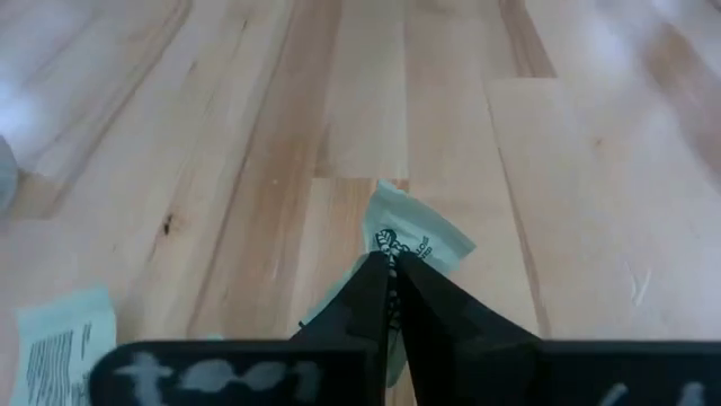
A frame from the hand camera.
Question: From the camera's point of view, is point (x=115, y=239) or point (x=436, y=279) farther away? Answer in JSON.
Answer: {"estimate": "point (x=115, y=239)"}

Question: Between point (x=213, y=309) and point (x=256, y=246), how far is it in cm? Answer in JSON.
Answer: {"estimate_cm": 2.8}

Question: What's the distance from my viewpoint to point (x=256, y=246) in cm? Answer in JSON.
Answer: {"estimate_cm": 14.5}

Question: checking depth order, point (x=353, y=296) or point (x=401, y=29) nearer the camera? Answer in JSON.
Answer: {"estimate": "point (x=353, y=296)"}

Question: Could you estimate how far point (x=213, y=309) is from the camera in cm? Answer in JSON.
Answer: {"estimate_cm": 13.0}

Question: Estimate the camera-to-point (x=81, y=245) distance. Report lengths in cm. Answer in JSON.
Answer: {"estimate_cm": 14.7}

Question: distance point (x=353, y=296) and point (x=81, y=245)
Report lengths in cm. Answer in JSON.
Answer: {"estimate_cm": 13.3}

